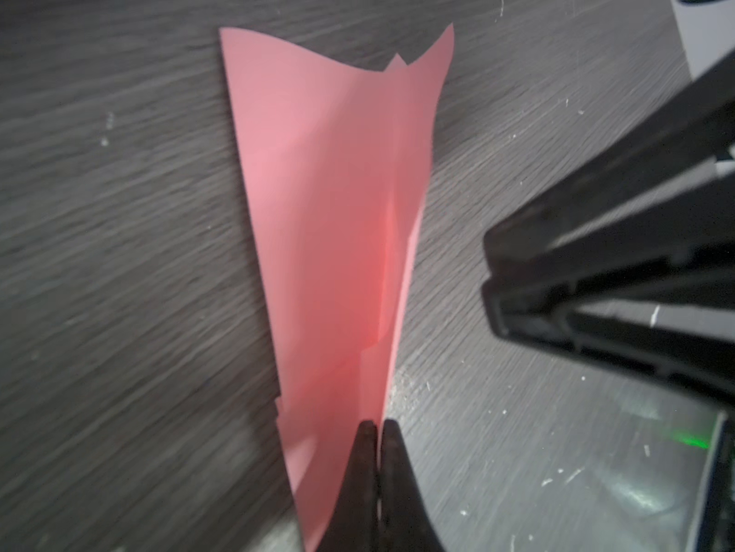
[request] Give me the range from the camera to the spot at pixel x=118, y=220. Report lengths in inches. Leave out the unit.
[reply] 3.2
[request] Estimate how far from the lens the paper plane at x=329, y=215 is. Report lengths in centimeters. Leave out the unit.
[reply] 11.1
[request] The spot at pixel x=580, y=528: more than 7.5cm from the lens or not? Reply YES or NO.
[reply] YES.
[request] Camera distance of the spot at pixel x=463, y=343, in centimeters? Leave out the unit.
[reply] 14.1
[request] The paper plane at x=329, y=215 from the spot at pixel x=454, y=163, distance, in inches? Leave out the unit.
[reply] 2.7
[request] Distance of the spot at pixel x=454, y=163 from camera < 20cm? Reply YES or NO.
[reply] YES.
